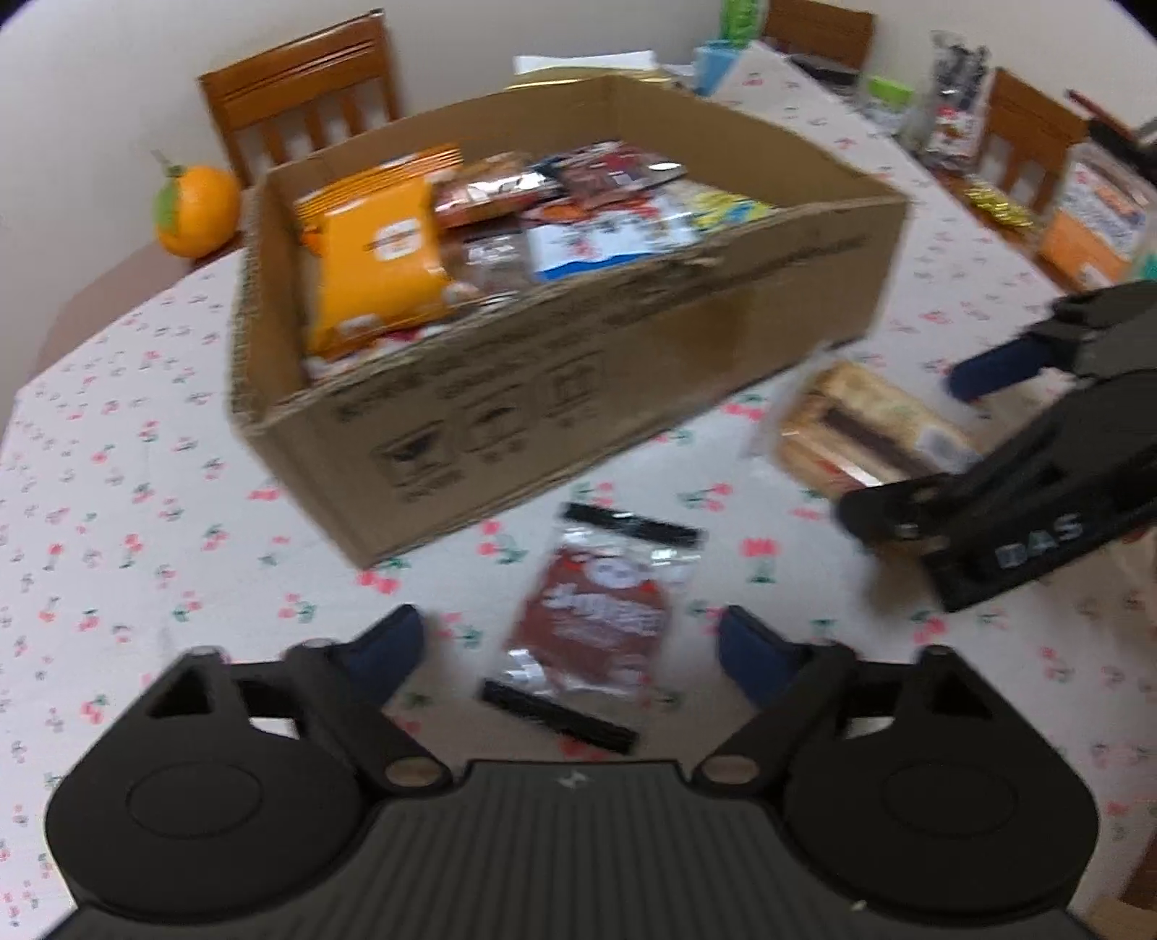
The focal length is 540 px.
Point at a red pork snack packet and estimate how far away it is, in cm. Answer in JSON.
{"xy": [580, 651], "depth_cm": 15.5}
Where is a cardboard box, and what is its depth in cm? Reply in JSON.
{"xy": [460, 426], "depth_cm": 14.5}
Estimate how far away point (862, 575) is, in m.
0.16
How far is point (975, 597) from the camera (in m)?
0.10
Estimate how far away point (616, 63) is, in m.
0.38
